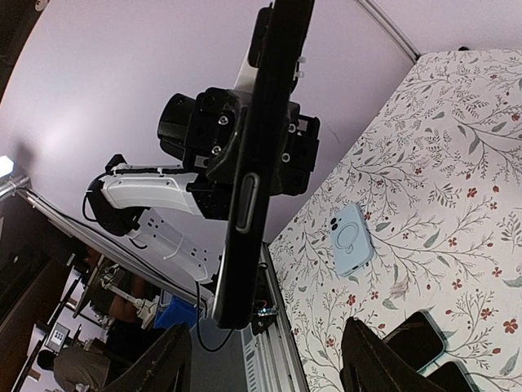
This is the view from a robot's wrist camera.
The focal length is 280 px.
Is the end effector positioned to the right of the phone case seen at (352, 247)? Yes or no? No
Is the phone case seen at (352, 247) supposed to come closer to the camera or go farther from the camera to get to the black phone seen at (416, 340)? Closer
Which way should someone move the black phone seen at (416, 340) so it appears centred left-to-right in the photo, with the camera unchanged? Left
Tell me if the black phone seen at (416, 340) is up or down from the phone case seen at (352, 247) in this photo. Down
